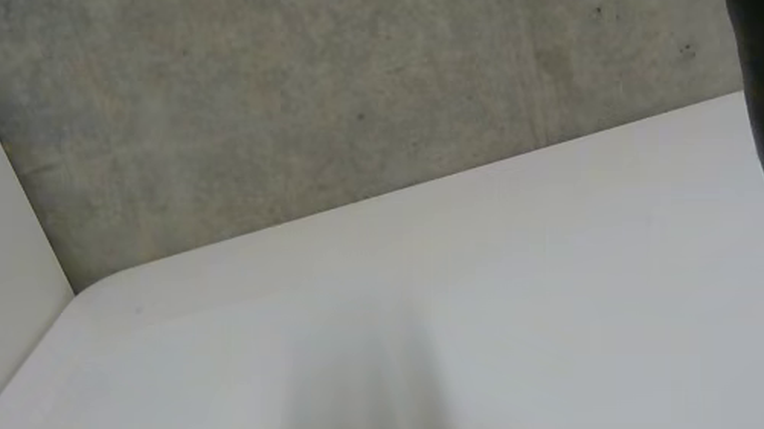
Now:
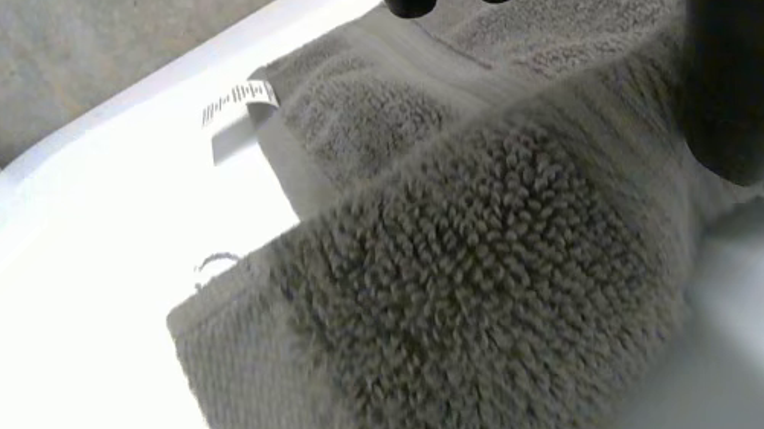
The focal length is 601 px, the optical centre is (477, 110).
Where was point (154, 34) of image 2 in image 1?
[241, 207]
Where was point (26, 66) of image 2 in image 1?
[128, 209]
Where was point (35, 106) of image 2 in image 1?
[122, 243]
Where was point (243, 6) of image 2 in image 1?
[323, 201]
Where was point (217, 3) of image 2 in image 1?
[302, 194]
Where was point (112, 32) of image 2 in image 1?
[207, 198]
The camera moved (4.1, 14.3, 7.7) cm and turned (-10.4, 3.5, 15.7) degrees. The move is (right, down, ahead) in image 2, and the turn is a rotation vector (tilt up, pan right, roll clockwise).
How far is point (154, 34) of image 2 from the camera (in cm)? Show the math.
Same point in image 1: (241, 207)
Lens distortion: small
Corrected for the turn = (241, 207) rotated by (10.4, -3.5, -15.7) degrees = (224, 165)
Disparity in y = 165 - 34 = 131 px
Pixels from centre = 165 - 110 = 55 px
Depth = (focal length * move down - pixels from centre * move ahead) / disparity = (601 * 14.3 - 55 * 7.7) / 131 = (8594.3 - 423.5) / 131 = 8170.8 / 131 = 62.4 cm
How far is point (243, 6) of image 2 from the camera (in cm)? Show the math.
Same point in image 1: (323, 201)
Lens distortion: small
Corrected for the turn = (323, 201) rotated by (10.4, -3.5, -15.7) degrees = (302, 136)
Disparity in y = 136 - 6 = 130 px
Pixels from centre = 136 - 110 = 26 px
Depth = (focal length * move down - pixels from centre * move ahead) / disparity = (601 * 14.3 - 26 * 7.7) / 130 = (8594.3 - 200.2) / 130 = 8394.1 / 130 = 64.6 cm
